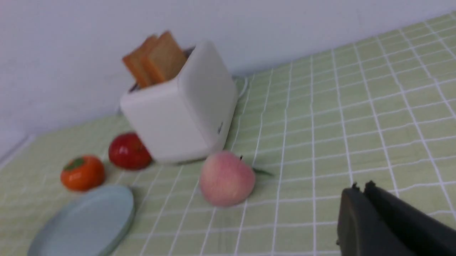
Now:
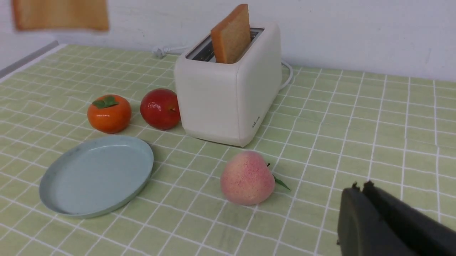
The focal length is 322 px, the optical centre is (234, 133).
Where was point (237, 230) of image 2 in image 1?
[232, 230]
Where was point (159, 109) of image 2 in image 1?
[126, 151]
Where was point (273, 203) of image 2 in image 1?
[260, 193]
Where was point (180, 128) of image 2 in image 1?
[154, 162]
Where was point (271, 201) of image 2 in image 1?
[258, 192]
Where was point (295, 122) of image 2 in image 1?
[262, 117]
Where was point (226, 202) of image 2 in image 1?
[215, 210]
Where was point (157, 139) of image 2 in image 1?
[135, 180]
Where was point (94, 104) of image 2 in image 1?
[64, 169]
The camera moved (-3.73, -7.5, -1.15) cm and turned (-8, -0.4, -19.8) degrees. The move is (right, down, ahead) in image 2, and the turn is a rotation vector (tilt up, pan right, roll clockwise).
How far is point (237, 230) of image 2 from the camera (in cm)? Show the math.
Same point in image 1: (232, 230)
Lens distortion: small
Corrected for the turn = (232, 230) rotated by (8, 0.4, 19.8) degrees = (210, 178)
Disparity in y = 178 - 230 = -52 px
Pixels from centre = 178 - 133 = 45 px
Depth = (focal length * move down - pixels from centre * move ahead) / disparity = (322 * (-7.5) - 45 * (-1.15)) / (-52) = (-2415 - (-51.75)) / (-52) = -2363.25 / (-52) = 45.4 cm
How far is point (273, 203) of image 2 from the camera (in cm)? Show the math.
Same point in image 1: (260, 193)
Lens distortion: small
Corrected for the turn = (260, 193) rotated by (8, 0.4, 19.8) degrees = (248, 154)
Disparity in y = 154 - 203 = -49 px
Pixels from centre = 154 - 133 = 21 px
Depth = (focal length * move down - pixels from centre * move ahead) / disparity = (322 * (-7.5) - 21 * (-1.15)) / (-49) = (-2415 - (-24.15)) / (-49) = -2390.85 / (-49) = 48.8 cm
